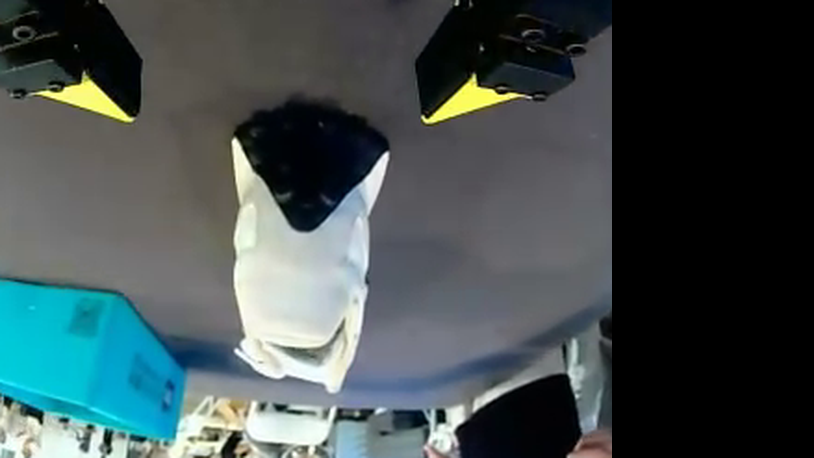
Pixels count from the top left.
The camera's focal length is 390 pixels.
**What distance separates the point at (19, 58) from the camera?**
6.2 cm

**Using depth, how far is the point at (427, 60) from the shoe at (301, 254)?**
9.5 cm

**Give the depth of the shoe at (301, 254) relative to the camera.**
16.8 cm

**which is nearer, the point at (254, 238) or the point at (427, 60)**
the point at (427, 60)

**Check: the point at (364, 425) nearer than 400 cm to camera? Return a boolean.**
true

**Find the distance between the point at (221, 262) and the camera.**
35.1 cm

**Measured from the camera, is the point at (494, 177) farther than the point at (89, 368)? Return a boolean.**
false

